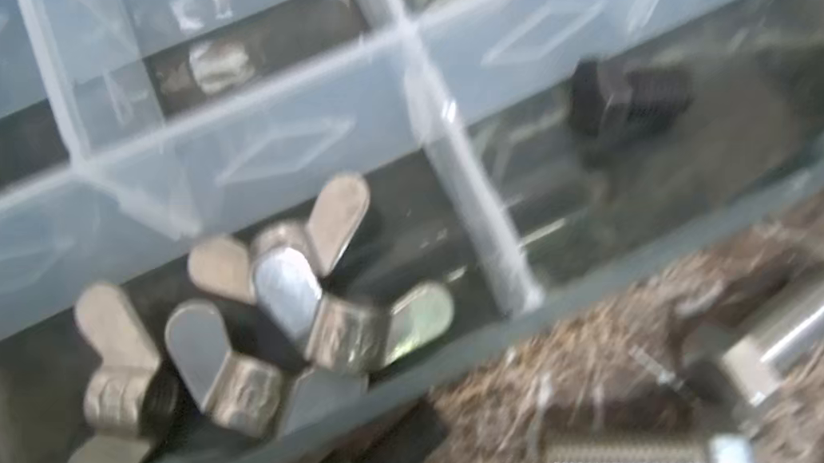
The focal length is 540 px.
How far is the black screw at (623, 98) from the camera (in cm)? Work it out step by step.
Physical span ≈ 3.5 cm
Endpoints: (571, 97), (691, 100)
Span in pixels = sqrt((691 - 571)^2 + (100 - 97)^2) = 120 px
Distance = focal length * physical span / span in pixels = 540 * 3.5 / 120 = 15.8 cm
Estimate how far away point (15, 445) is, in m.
0.152
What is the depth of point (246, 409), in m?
0.136
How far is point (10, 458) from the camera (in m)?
0.152
